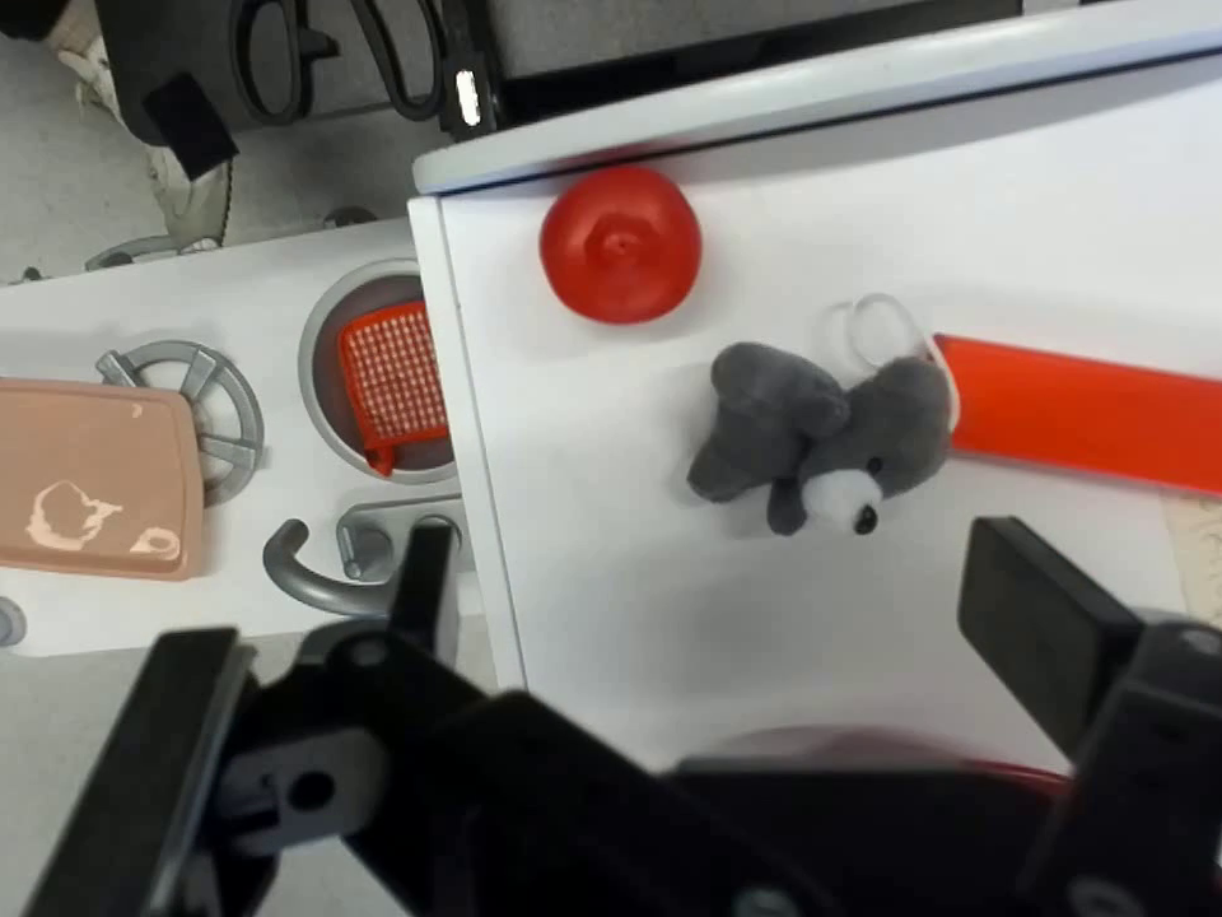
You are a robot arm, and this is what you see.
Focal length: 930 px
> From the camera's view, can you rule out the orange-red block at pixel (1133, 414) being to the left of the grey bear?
Yes.
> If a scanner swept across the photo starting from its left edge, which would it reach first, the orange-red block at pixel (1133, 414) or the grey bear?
The grey bear.
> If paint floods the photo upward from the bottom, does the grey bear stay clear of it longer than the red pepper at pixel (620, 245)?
No.
